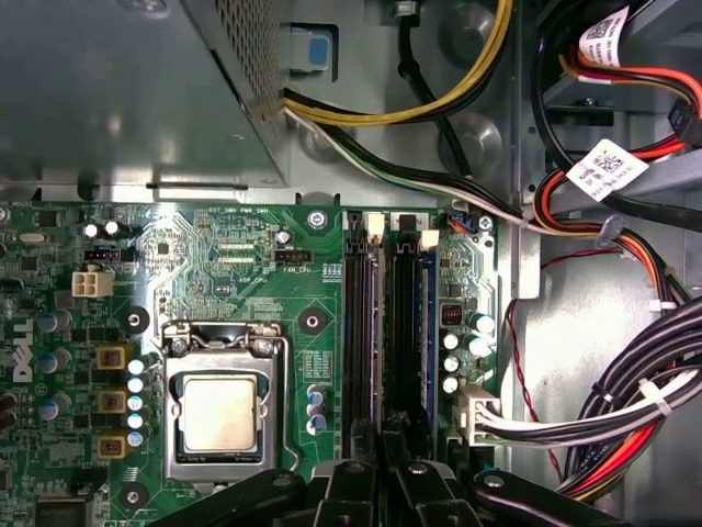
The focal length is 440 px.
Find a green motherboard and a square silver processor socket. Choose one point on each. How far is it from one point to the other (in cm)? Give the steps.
Green motherboard: pixel (105, 284), depth ≈ 17.5 cm
Square silver processor socket: pixel (217, 419), depth ≈ 17.8 cm
Difference across the image ≈ 7.1 cm
Depth difference = 17.8 - 17.5 = 0.3 cm
Total distance = √(difference across the image² + depth difference²) = √(7.1² + 0.3²) = 7.1 cm
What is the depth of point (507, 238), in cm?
19.6
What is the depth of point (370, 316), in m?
0.168
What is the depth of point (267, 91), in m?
0.130
